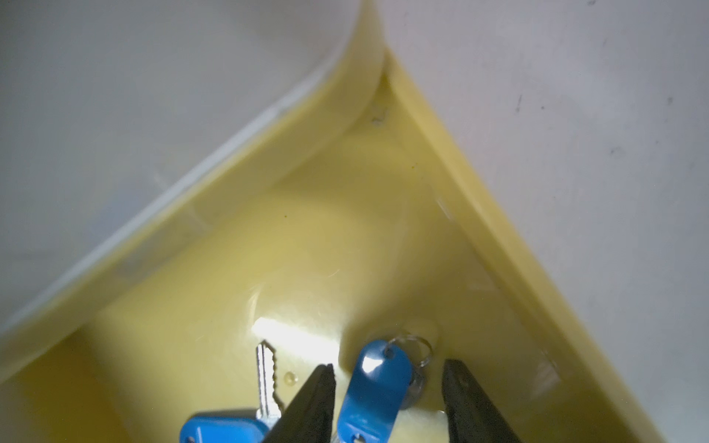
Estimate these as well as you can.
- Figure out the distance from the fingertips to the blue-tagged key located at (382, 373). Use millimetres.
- ~3 mm
